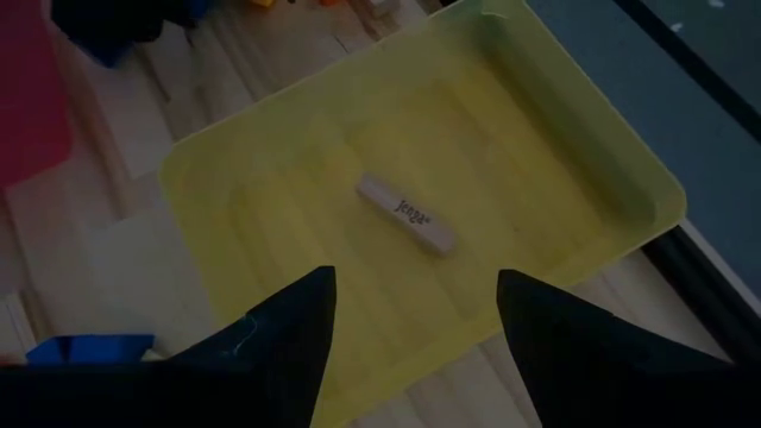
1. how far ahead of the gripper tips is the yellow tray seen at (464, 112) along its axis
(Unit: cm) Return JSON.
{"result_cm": 21.6}
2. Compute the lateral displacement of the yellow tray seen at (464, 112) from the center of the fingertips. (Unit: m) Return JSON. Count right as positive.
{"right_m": 0.051}
